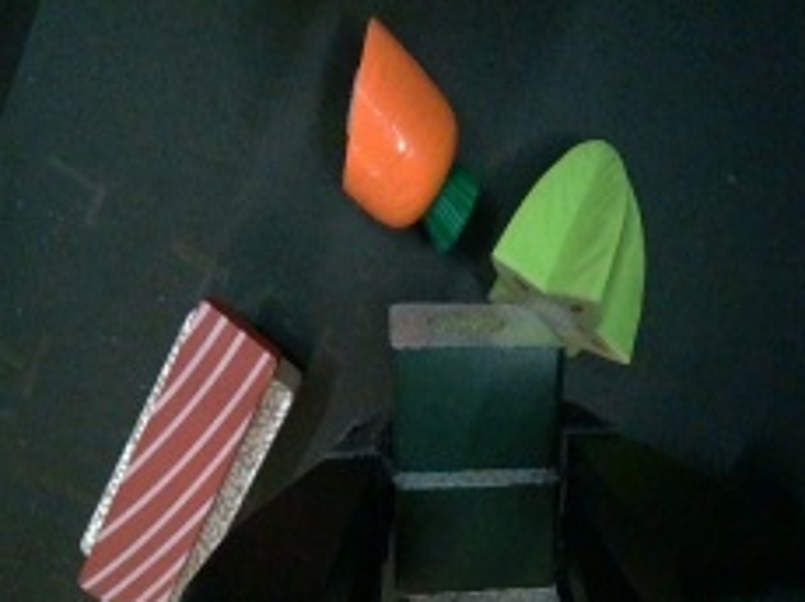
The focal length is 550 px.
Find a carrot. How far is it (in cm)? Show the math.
Location: (397, 117)
Edge pixels: (347, 120), (455, 129)
Span in pixels = sqrt((455 - 347)^2 + (129 - 120)^2) = 108 px
Actual span ≈ 3.4 cm
Distance from the camera = focal length * actual span / span in pixels = 550 * 3.4 / 108 = 17.3 cm
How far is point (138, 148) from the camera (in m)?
0.186
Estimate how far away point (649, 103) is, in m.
0.197
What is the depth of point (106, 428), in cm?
19.2
